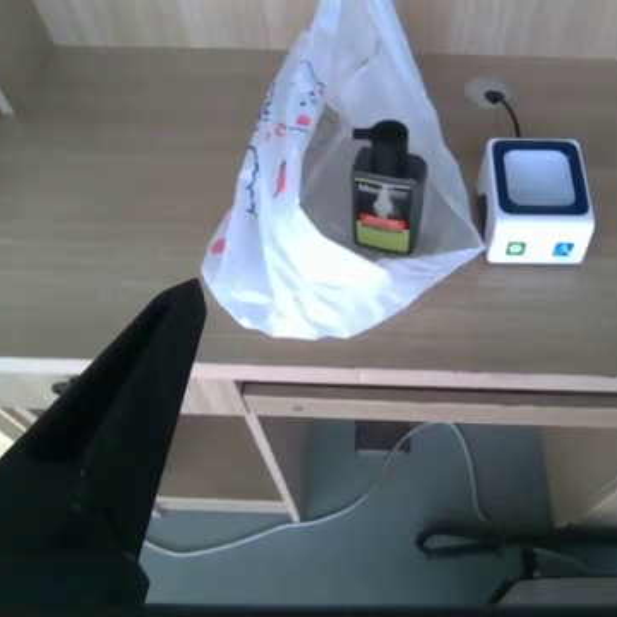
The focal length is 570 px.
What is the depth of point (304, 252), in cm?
41.4
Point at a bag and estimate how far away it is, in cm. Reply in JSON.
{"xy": [283, 257], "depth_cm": 43.4}
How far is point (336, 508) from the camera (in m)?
1.11
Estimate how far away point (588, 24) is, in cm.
69.8
